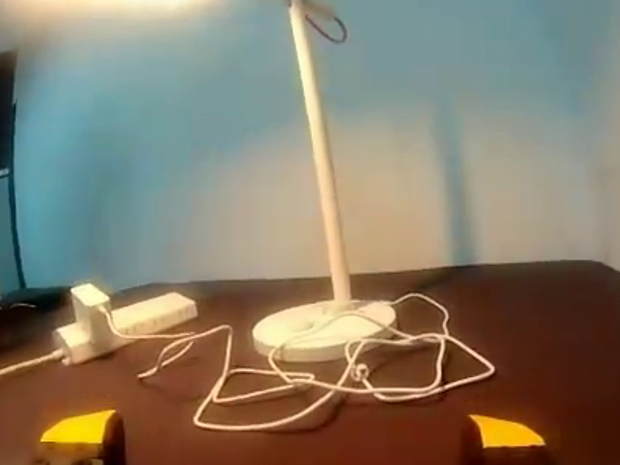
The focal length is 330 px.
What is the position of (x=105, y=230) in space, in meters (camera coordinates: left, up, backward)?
(0.781, 0.024, -1.101)

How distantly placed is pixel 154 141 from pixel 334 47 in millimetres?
610

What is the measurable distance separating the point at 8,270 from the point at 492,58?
9.757ft

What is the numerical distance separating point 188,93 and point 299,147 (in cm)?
40.8

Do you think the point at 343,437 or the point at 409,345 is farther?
the point at 409,345

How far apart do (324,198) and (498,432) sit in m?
0.284

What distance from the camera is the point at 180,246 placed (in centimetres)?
90.4

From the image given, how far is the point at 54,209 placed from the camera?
4.445 ft

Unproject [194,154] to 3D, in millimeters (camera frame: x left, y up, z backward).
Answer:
(309, 219, -848)

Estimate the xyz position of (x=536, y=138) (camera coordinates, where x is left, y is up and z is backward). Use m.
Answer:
(-0.415, 0.184, -0.490)

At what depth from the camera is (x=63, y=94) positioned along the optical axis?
4.107 ft

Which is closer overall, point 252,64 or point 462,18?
point 462,18

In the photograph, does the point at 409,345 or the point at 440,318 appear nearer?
the point at 409,345

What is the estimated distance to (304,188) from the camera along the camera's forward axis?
716 mm

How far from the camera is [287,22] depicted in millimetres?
690

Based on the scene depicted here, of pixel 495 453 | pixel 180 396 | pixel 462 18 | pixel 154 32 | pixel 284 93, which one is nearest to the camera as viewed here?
pixel 495 453

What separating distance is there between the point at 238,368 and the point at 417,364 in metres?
0.150

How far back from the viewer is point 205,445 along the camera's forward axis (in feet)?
0.513

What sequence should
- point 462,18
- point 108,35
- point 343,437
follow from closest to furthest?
point 343,437
point 462,18
point 108,35

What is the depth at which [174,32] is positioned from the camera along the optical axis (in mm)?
857

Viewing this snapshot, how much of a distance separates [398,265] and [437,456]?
52.2cm

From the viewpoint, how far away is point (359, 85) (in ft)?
2.083

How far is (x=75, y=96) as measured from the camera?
3.866ft
